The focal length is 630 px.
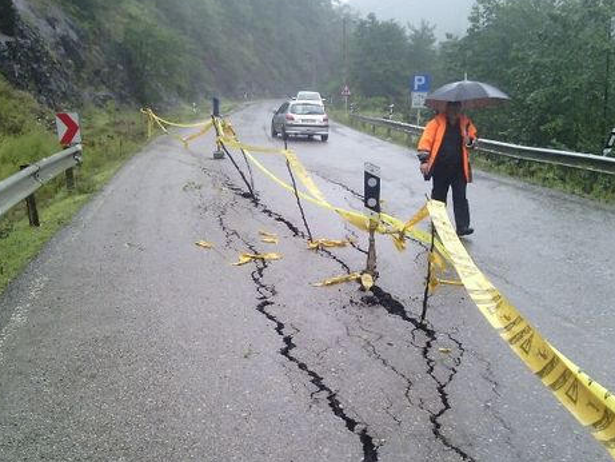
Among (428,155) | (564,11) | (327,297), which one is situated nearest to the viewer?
(327,297)

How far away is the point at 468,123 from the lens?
25.4 feet

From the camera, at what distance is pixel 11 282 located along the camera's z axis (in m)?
5.91

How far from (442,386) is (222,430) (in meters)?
1.38

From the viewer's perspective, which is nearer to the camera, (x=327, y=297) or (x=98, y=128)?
(x=327, y=297)

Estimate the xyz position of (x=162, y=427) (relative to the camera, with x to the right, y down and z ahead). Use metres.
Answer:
(-0.78, 1.06, 3.39)

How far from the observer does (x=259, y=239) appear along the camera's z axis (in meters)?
7.52

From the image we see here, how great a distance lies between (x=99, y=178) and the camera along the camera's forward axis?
42.2 feet

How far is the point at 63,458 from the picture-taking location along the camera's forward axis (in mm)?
3125

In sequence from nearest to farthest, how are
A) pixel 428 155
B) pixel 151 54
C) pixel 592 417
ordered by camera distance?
pixel 592 417 → pixel 428 155 → pixel 151 54

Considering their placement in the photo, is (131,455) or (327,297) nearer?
(131,455)

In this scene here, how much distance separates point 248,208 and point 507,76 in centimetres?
2790

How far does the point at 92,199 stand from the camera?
10.3 metres

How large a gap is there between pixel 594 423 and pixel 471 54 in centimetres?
3732

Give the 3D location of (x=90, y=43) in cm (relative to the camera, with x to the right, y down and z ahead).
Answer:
(-1077, -929, 3119)

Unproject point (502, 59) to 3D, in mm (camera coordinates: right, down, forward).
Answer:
(11165, -9824, 35808)

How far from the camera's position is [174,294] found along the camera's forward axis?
5.54 meters

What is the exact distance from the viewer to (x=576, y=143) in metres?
21.2

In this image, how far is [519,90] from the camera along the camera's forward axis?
24.7 meters

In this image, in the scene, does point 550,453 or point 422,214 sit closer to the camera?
point 550,453

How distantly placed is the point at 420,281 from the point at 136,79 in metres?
32.0

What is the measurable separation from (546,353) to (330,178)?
398 inches

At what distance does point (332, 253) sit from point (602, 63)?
17095 mm
